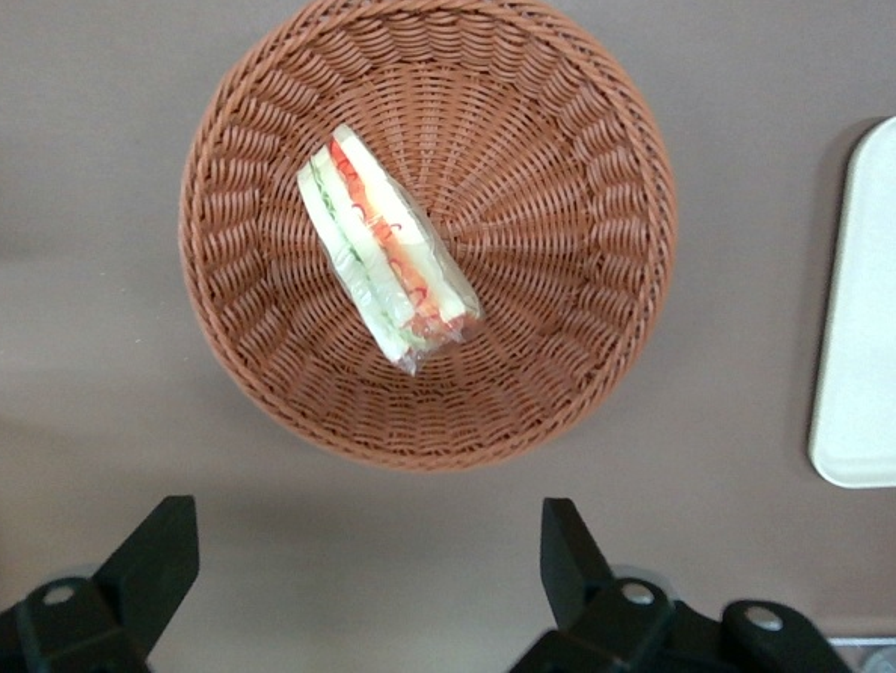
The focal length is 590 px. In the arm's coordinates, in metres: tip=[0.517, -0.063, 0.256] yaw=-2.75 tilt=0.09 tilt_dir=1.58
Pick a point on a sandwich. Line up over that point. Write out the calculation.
Sandwich: at (382, 252)
Going straight down, the gripper lands at: (399, 363)
Error right in the image ≈ -0.010 m
Error up in the image ≈ 0.050 m
Image right, in the arm's axes = (cos(yaw), sin(yaw)) = (cos(-2.75), sin(-2.75)) = (-0.924, -0.382)
Image up, in the arm's axes = (-sin(yaw), cos(yaw)) = (0.382, -0.924)
Move = error right × image right + error up × image up = -0.010 × (-0.924, -0.382) + 0.050 × (0.382, -0.924) = (0.028, -0.042) m
Target = tip + move = (0.517, -0.063) + (0.028, -0.042) = (0.545, -0.105) m
Distance to move = √(0.028² + (-0.042)²) = 0.050 m
Lined up already (within 0.02 m)? 0.050 ≥ 0.02, so no
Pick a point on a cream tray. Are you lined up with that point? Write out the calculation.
Cream tray: at (860, 341)
Going straight down, the gripper lands at: (399, 363)
Error right in the image ≈ 0.319 m
Error up in the image ≈ -0.030 m, ignoring height (the point only appears above the landing spot because of the viewpoint)
Image right, in the arm's axes = (cos(yaw), sin(yaw)) = (cos(-2.75), sin(-2.75)) = (-0.924, -0.382)
Image up, in the arm's axes = (-sin(yaw), cos(yaw)) = (0.382, -0.924)
Move = error right × image right + error up × image up = 0.319 × (-0.924, -0.382) + (-0.030) × (0.382, -0.924) = (-0.306, -0.094) m
Target = tip + move = (0.517, -0.063) + (-0.306, -0.094) = (0.211, -0.157) m
Distance to move = √((-0.306)² + (-0.094)²) = 0.320 m
Lined up (within 0.02 m)? 0.320 ≥ 0.02, so no
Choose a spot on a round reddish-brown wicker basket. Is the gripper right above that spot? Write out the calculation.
Round reddish-brown wicker basket: at (564, 144)
Going straight down, the gripper lands at: (399, 363)
Error right in the image ≈ 0.099 m
Error up in the image ≈ 0.105 m
Image right, in the arm's axes = (cos(yaw), sin(yaw)) = (cos(-2.75), sin(-2.75)) = (-0.924, -0.382)
Image up, in the arm's axes = (-sin(yaw), cos(yaw)) = (0.382, -0.924)
Move = error right × image right + error up × image up = 0.099 × (-0.924, -0.382) + 0.105 × (0.382, -0.924) = (-0.051, -0.135) m
Target = tip + move = (0.517, -0.063) + (-0.051, -0.135) = (0.466, -0.198) m
Distance to move = √((-0.051)² + (-0.135)²) = 0.144 m
Lined up (within 0.02 m)? 0.144 ≥ 0.02, so no
